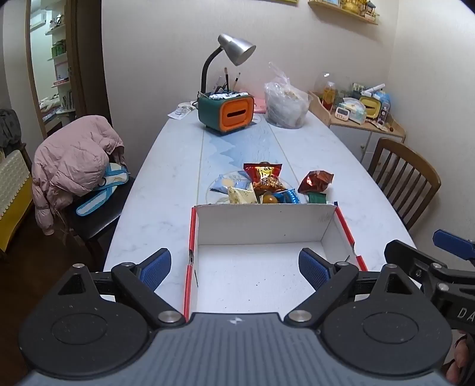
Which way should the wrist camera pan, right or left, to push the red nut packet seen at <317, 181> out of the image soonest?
left
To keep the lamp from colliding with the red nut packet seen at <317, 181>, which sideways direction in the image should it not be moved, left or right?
right
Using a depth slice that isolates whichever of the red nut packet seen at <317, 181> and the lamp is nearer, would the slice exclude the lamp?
yes
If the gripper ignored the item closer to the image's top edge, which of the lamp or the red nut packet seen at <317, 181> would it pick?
the red nut packet
